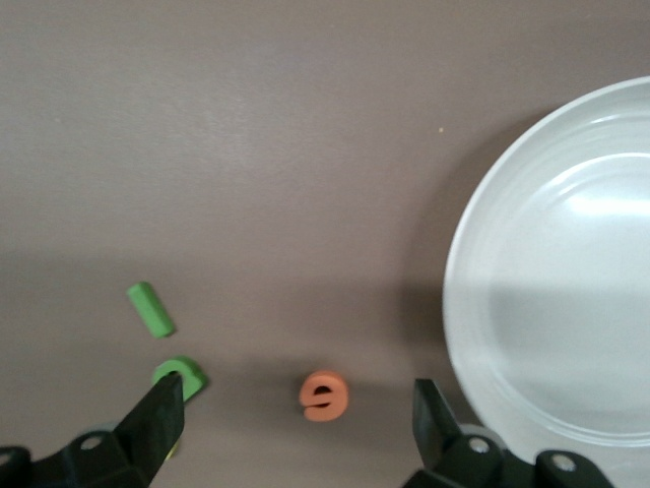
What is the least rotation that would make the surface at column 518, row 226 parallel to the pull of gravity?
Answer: 77 deg
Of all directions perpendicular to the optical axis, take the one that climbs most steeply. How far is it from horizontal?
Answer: 6 deg
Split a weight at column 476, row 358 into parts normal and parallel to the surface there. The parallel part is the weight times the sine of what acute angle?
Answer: 44 deg
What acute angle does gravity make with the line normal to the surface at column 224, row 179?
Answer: 0 deg
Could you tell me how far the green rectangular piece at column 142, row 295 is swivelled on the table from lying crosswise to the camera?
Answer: 59 deg
